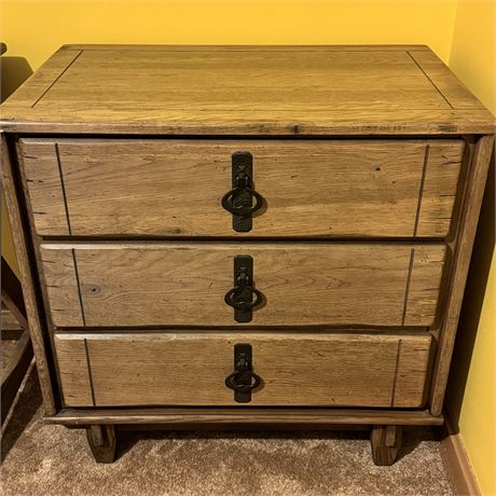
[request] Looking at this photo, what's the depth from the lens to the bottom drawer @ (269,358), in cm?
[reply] Around 205.5 cm.
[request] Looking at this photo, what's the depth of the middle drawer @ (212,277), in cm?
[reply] Around 196.0 cm.
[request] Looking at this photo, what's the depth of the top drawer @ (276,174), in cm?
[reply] Around 184.5 cm.
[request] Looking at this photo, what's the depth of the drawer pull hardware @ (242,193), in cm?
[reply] Around 185.9 cm.
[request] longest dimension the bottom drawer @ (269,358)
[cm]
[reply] 72.0 cm or so.
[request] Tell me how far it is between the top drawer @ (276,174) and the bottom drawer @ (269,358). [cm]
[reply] The distance is about 40.3 cm.
